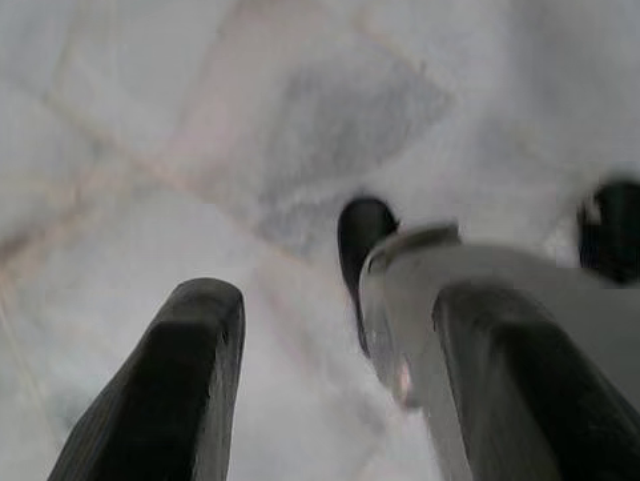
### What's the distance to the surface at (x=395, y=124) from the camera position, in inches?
24 inches.

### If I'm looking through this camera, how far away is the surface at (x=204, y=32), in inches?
24 inches.

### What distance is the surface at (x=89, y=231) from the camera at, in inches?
25 inches.

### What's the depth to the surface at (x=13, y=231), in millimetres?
629 millimetres.

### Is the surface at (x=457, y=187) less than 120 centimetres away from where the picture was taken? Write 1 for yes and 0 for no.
1

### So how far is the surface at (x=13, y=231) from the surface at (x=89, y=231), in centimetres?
9 centimetres.

